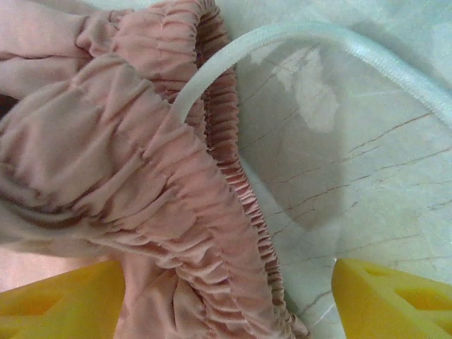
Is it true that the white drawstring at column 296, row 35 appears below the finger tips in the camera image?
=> nope
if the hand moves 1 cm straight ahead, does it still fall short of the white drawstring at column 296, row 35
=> yep
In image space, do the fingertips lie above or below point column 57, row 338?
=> above
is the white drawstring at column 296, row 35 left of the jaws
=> nope
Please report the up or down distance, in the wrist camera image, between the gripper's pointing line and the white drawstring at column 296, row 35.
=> up 7.2 cm
